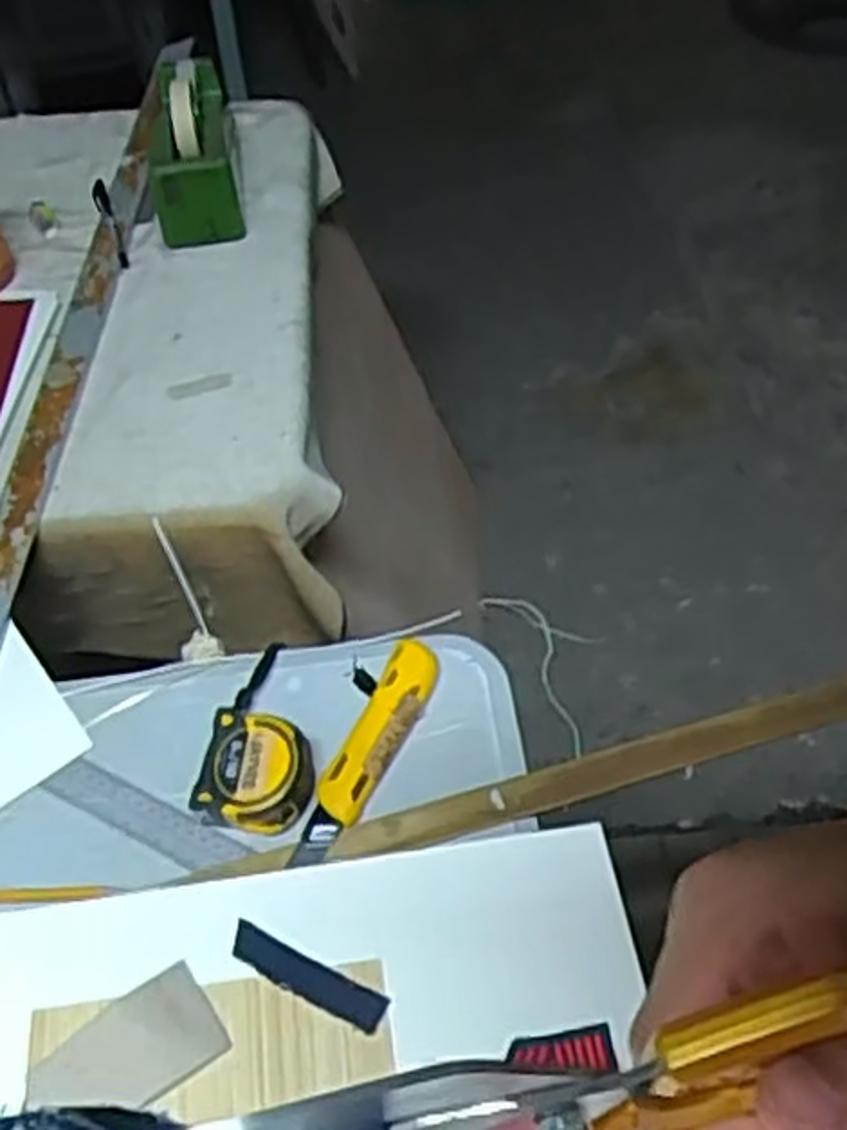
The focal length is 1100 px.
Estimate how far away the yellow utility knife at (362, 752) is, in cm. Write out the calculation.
Opposite edges: (416, 638), (302, 865)
True size across the view ≈ 16.1 cm
Size in pixels = √((416 − 302)² + (865 − 638)²) = 254 px
Depth = focal length × true size / size in pixels = 1100 × 16.1 / 254 = 69.7 cm
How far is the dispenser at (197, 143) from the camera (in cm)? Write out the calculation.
Opposite edges: (183, 58), (203, 246)
True size across the view ≈ 18.5 cm
Size in pixels = √((203 − 183)² + (246 − 58)²) = 189 px
Depth = focal length × true size / size in pixels = 1100 × 18.5 / 189 = 107.7 cm
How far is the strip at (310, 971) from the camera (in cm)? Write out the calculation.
Opposite edges: (234, 938), (385, 1018)
True size across the view ≈ 9.5 cm
Size in pixels = √((385 − 234)² + (1018 − 938)²) = 171 px
Depth = focal length × true size / size in pixels = 1100 × 9.5 / 171 = 61.1 cm
